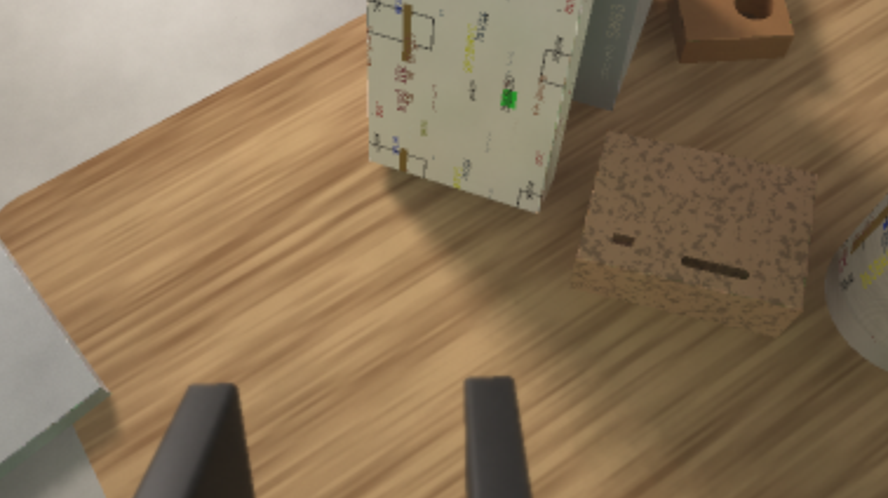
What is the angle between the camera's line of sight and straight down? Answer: 26°.
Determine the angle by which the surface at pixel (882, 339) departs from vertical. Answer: 0°.
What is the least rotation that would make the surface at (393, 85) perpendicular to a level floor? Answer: 17°.
